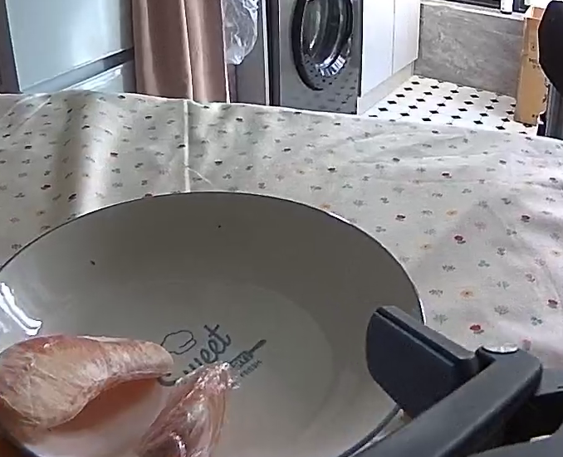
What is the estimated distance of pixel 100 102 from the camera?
573mm

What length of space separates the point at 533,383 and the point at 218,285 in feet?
0.856

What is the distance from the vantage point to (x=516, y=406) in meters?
0.084

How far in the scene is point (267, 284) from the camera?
33.5 centimetres

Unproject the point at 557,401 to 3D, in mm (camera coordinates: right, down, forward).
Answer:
(43, 27, 87)

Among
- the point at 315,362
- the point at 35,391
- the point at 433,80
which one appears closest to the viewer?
the point at 35,391

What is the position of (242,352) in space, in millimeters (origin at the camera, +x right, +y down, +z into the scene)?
(-18, 60, 298)

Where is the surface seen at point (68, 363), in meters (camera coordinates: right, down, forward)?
(-0.084, 0.056, 0.237)

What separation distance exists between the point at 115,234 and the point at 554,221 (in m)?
0.291

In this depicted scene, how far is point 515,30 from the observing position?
245.2 cm

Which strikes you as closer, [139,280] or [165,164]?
[139,280]

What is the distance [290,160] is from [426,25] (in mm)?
2487

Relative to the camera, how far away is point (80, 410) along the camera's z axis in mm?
244

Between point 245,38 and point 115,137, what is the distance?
1196 millimetres

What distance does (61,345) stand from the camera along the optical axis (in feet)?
0.801

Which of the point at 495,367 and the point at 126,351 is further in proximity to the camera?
the point at 126,351

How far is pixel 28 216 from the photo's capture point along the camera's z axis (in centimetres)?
40.7

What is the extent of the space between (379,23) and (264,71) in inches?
32.06

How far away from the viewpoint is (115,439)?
0.761ft

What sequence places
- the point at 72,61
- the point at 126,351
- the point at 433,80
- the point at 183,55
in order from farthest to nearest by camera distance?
the point at 433,80, the point at 183,55, the point at 72,61, the point at 126,351

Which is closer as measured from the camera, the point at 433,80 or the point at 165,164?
the point at 165,164

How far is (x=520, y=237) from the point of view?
38.8cm

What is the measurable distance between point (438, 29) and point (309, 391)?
268.7cm
